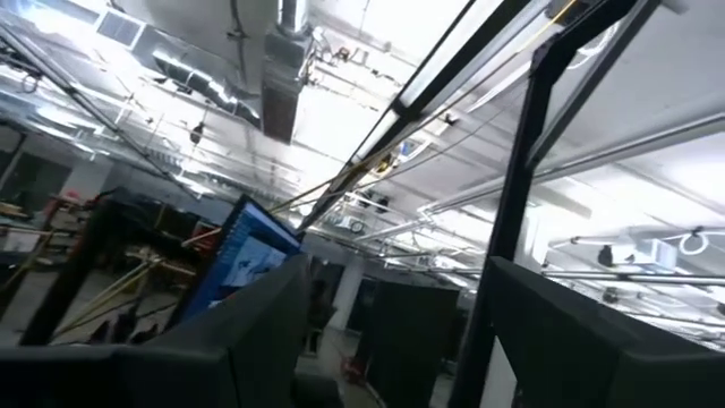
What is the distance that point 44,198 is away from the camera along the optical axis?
4.484 meters

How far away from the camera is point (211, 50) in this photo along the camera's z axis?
10.852 feet

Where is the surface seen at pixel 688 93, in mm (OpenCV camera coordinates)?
(1920, -677, 2160)

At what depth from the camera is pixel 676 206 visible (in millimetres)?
3123

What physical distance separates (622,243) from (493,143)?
194.3cm

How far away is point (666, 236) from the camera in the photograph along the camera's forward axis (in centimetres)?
352.6

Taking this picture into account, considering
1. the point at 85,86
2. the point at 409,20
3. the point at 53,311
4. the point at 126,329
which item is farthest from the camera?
the point at 85,86

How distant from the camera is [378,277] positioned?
5.443 meters

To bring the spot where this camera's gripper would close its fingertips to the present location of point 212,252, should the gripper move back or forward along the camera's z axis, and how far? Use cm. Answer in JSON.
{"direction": "forward", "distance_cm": 62.6}

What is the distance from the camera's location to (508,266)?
0.310 ft

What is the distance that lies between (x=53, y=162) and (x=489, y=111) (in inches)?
207.17

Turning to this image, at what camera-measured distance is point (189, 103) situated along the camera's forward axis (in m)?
4.241

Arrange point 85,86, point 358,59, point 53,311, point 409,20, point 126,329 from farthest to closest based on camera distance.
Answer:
point 85,86 > point 358,59 > point 409,20 > point 126,329 > point 53,311

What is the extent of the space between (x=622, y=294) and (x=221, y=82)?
492.0 centimetres

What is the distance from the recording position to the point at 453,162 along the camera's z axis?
370.5 cm

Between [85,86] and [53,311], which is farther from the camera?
[85,86]

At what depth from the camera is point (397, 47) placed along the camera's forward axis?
2560 mm

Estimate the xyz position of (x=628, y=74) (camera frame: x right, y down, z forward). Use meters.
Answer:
(1.594, -0.808, 2.203)

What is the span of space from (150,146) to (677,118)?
5702 mm

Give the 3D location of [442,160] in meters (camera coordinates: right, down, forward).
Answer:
(0.777, -0.475, 3.724)

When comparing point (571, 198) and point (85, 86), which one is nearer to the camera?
point (571, 198)

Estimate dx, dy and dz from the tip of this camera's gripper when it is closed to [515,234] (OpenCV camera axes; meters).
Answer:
(0.222, 0.022, 0.456)

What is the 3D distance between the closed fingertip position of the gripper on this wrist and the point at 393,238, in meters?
5.365

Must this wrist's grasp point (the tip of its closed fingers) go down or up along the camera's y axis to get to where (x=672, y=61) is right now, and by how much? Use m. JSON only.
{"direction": "up", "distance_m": 0.835}

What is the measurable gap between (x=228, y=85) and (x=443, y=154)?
2167 millimetres

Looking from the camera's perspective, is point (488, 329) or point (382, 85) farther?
point (382, 85)

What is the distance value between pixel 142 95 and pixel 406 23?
11.375 ft
